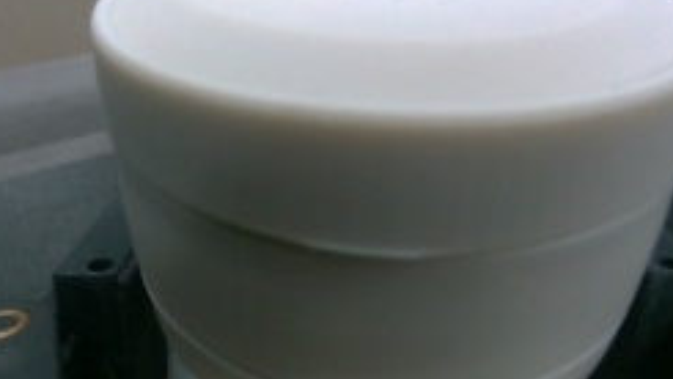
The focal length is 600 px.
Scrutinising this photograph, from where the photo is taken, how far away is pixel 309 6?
6.3 cm

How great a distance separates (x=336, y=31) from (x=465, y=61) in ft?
0.043

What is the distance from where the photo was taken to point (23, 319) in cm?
6.9

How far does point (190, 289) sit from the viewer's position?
0.061m

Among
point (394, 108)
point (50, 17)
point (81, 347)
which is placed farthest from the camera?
point (50, 17)

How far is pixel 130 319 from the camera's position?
0.249ft

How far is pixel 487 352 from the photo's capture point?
5.9 cm

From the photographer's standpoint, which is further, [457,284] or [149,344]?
[149,344]

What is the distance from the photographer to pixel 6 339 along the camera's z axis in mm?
66

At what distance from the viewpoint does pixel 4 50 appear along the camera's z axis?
144.8 cm

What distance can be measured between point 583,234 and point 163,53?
0.041 metres

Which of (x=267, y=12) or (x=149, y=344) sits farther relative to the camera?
(x=149, y=344)

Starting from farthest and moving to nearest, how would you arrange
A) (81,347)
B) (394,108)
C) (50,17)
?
(50,17) > (81,347) > (394,108)

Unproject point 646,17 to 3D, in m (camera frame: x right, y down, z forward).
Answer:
(0.031, -0.017, 0.061)

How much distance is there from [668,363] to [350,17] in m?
0.061

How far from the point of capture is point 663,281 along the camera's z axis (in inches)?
3.02

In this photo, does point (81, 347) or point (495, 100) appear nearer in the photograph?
point (495, 100)

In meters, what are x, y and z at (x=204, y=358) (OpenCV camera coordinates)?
(-0.015, 0.019, 0.067)

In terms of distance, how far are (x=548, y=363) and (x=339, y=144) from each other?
35 mm

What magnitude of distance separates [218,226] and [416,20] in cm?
2.8

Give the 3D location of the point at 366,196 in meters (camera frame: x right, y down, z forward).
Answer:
(0.002, 0.001, 0.048)

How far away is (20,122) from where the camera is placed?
1.861 metres
